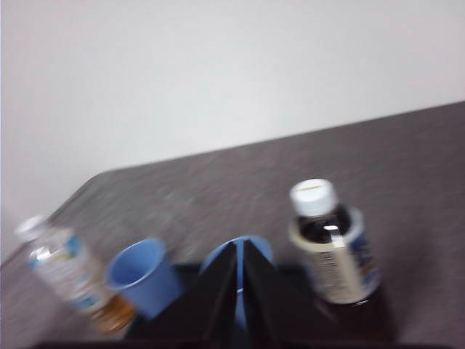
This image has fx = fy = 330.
Input: How far do I shift left or right to line up with the label at 344,275? Spell it out.
Output: Nine centimetres right
Input: Along the approach axis only, how far from the fingertips to the label at 344,275? Spell it out.
Output: Thirteen centimetres
Input: In this wrist-cam shot, is the bottle at 60,259 on the left or the right side of the fingers?
Output: Left
Input: Suppose you drive the end effector forward by 40 centimetres. Would you still come up short of the bottle at 60,259? (yes/no)
Output: No
Input: How much do I need to move up or down, in my own frame, to center the gripper on the label at 344,275? Spell it out.
Output: Eleven centimetres down
